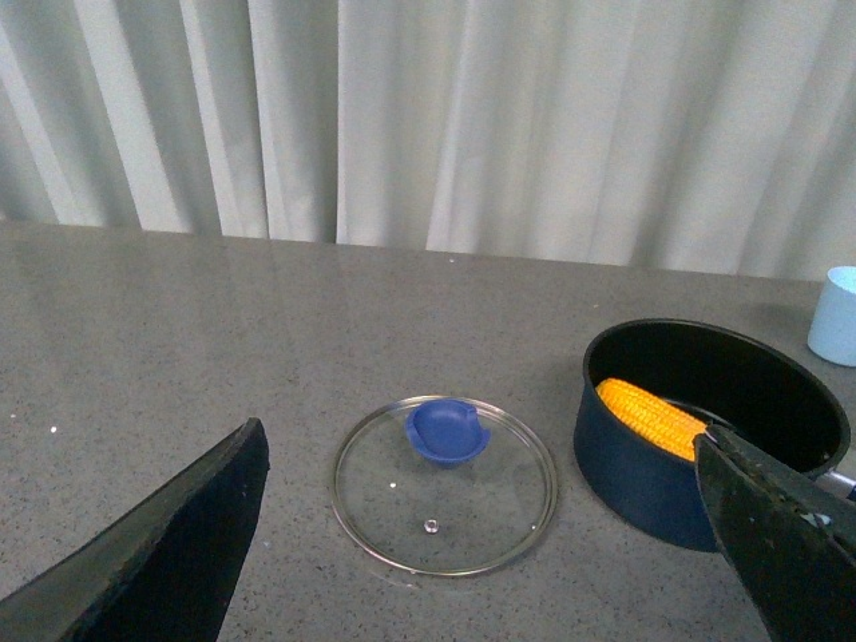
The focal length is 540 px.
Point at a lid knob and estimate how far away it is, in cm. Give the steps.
Location: (444, 431)
Edge pixels: (416, 450), (477, 413)
Span in pixels = sqrt((477 - 416)^2 + (450 - 413)^2) = 71 px
Actual span: about 5.1 cm
Depth = focal length * actual span / span in pixels = 540 * 5.1 / 71 = 38.8 cm
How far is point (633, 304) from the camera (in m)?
0.635
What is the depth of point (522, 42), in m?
0.603
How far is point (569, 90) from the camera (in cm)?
61.0
